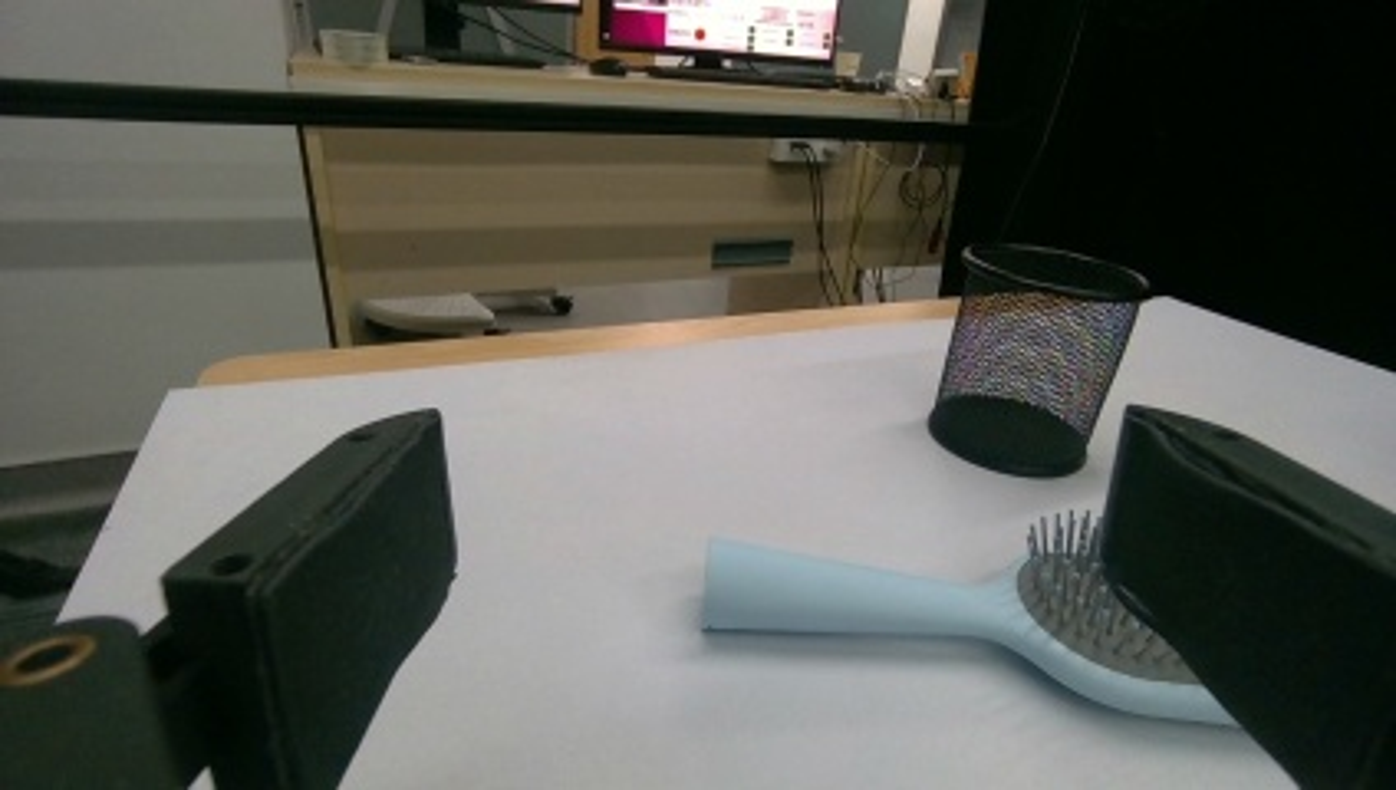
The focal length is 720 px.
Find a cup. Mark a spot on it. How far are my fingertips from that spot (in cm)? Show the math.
Where the fingertips would meet: at (760, 442), depth: about 11.4 cm
Cup: at (1048, 304), depth: about 32.2 cm
Forward = object depth - fingertip depth = 32.2 - 11.4 = 20.8 cm
Right of the fingertips: about 14.8 cm
Down from the fingertips: about -4.9 cm
Distance = sqrt(forward^2 + right^2 + down^2) = sqrt(20.8^2 + 14.8^2 + (-4.9)^2) = 26.0 cm
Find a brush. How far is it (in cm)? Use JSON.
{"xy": [1048, 610], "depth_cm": 23.6}
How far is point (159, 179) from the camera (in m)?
1.12
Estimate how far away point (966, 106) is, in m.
1.55
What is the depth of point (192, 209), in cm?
115.2
